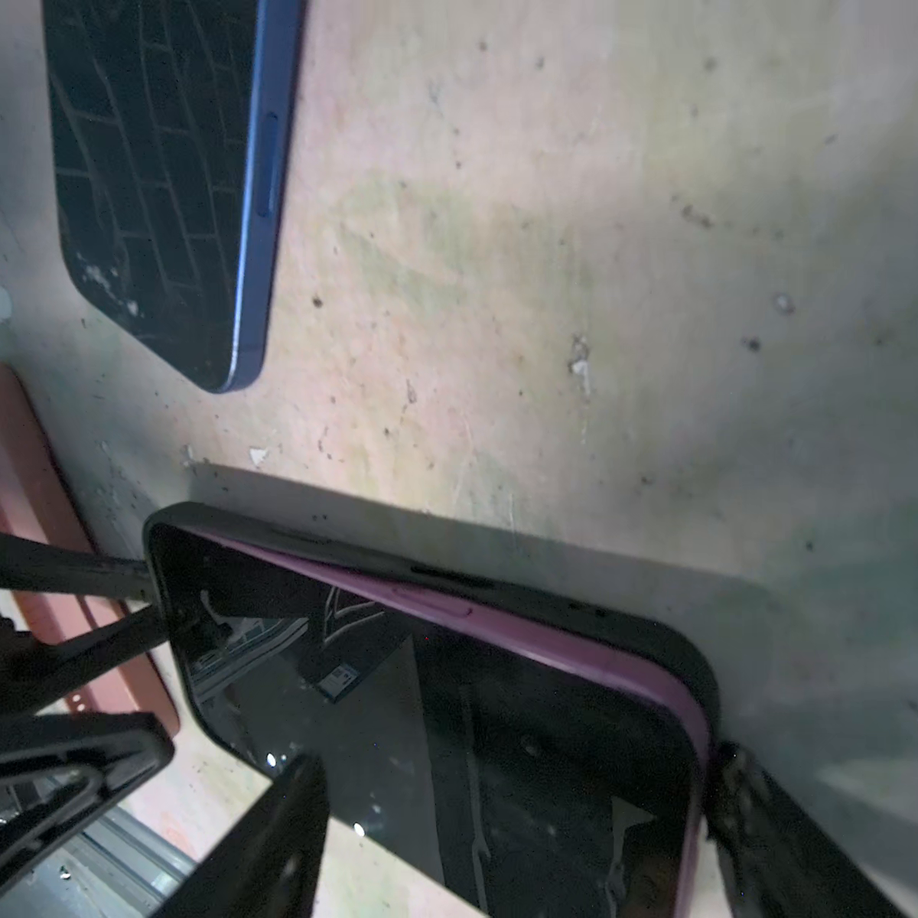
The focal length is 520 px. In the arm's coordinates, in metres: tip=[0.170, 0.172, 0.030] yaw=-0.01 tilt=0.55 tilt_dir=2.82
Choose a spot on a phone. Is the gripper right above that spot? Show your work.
Phone: at (505, 718)
Where the gripper would land: (514, 760)
Offset right in the image ≈ -0.001 m
Offset up in the image ≈ 0.009 m
Image right, in the arm's axes = (cos(yaw), sin(yaw)) = (cos(-0.01), sin(-0.01)) = (1.000, -0.010)
Image up, in the arm's axes = (-sin(yaw), cos(yaw)) = (0.010, 1.000)
Move = offset right × image right + offset up × image up = -0.001 × (1.000, -0.010) + 0.009 × (0.010, 1.000) = (-0.001, 0.009) m
Target = tip + move = (0.170, 0.172) + (-0.001, 0.009) = (0.169, 0.181) m
Distance to move = √((-0.001)² + 0.009²) = 0.009 m
Lined up (within 0.02 m)? 0.009 < 0.02, so yes
